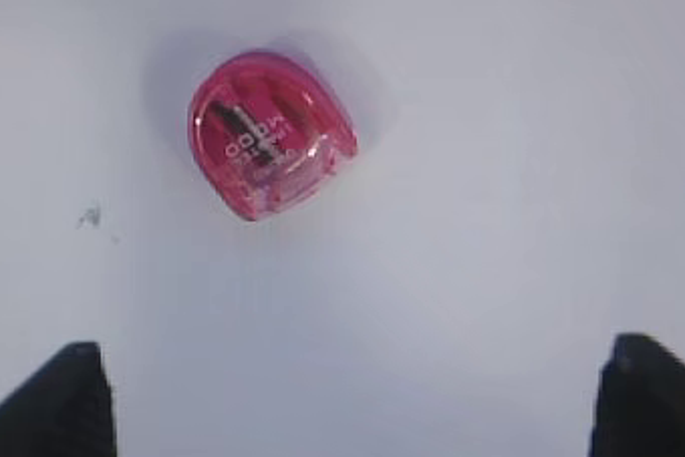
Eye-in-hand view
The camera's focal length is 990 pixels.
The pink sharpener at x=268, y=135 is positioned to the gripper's left.
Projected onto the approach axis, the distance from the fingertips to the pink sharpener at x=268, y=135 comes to 0.13 m.
